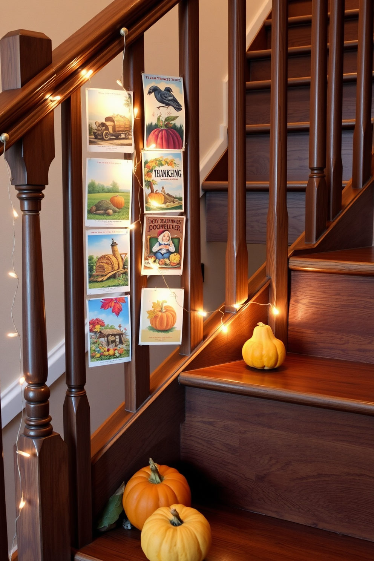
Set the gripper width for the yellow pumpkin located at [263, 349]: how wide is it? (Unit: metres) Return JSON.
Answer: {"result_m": 0.09}
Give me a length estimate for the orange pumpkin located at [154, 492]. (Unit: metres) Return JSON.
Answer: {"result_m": 0.13}
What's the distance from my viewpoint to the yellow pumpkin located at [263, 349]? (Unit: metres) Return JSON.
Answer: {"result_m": 1.78}
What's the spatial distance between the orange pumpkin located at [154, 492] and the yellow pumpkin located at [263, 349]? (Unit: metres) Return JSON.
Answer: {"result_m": 0.39}
